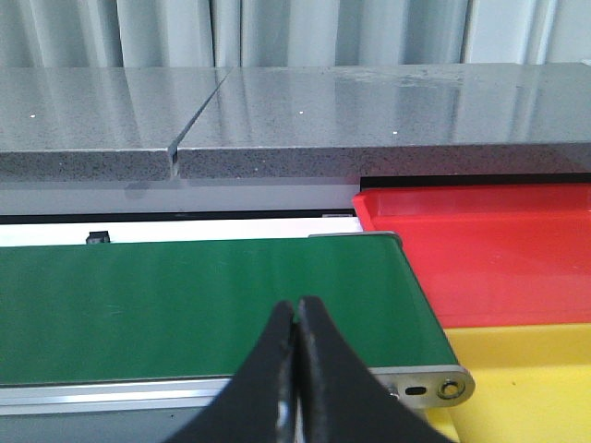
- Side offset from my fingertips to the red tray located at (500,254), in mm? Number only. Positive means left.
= -214
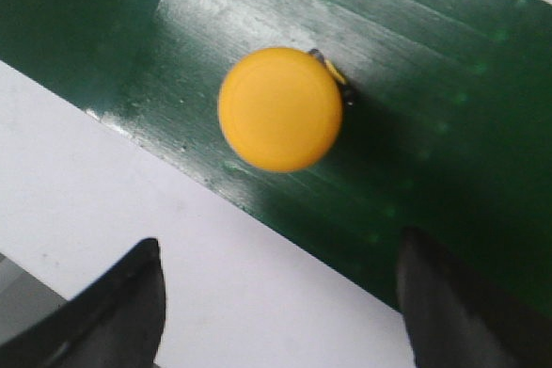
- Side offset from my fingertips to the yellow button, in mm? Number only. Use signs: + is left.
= 2
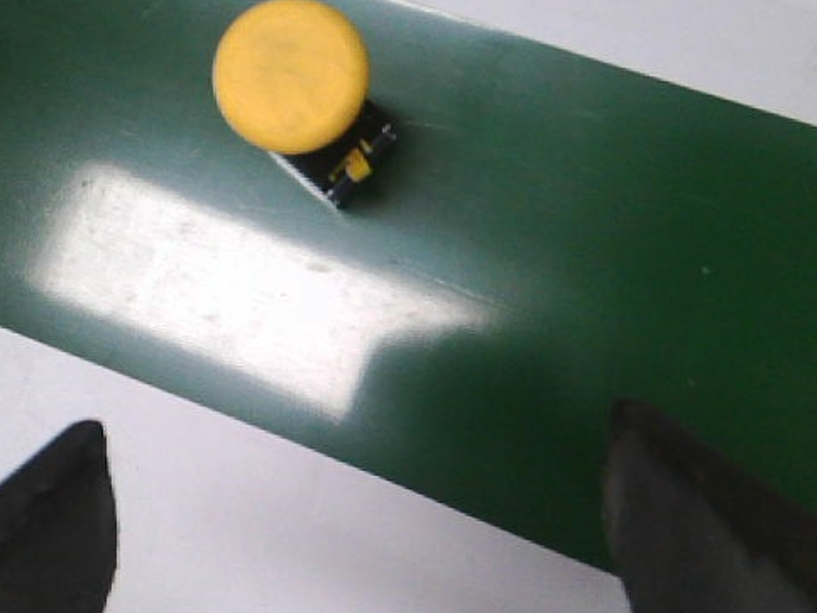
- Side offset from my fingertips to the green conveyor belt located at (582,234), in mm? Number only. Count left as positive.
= -68
